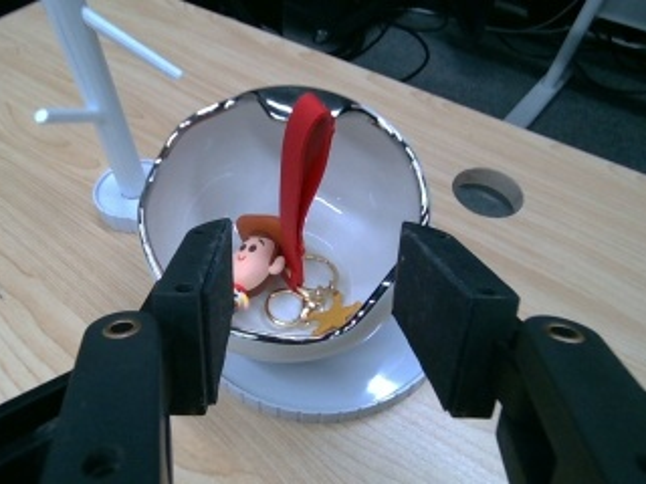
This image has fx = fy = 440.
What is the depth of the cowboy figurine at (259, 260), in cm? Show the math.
True span ≈ 4.0 cm
Edges: (259, 216), (259, 291)
Span in pixels = 291 - 216 = 75 px
Distance from the camera = focal length * true span / span in pixels = 440 * 4.0 / 75 = 23.5 cm
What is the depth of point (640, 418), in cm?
5.2
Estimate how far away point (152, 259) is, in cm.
19.1
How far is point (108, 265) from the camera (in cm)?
29.0
